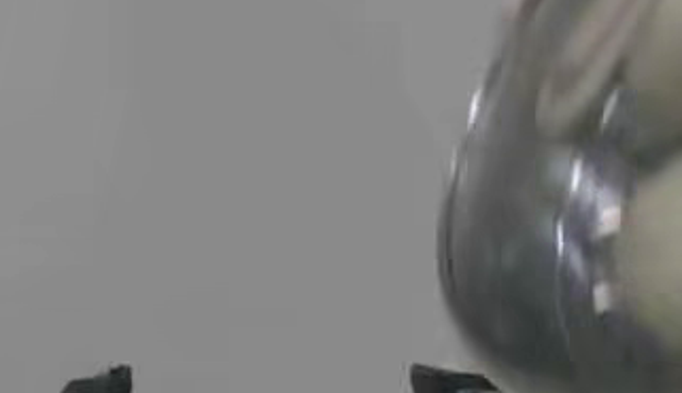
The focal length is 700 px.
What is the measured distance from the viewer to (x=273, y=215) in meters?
0.526

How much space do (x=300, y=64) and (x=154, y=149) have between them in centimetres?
12.8

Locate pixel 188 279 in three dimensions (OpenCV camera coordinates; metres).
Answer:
(-0.118, 0.064, 0.528)

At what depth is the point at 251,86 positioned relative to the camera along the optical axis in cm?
52.2

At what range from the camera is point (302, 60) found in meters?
0.520

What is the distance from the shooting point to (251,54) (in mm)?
521

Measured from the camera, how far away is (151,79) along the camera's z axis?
20.69 inches

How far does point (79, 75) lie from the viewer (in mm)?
530

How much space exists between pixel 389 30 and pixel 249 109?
115mm

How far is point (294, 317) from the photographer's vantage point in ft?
1.735

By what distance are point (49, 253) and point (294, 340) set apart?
0.205 meters

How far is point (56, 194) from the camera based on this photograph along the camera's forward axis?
53.0 centimetres

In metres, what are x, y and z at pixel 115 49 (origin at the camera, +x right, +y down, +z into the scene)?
(-0.175, -0.114, 0.528)

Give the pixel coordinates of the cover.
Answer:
[549, 73]
